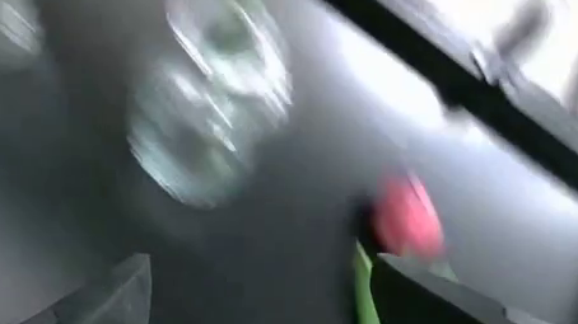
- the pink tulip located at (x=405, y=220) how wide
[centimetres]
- 3.6 centimetres
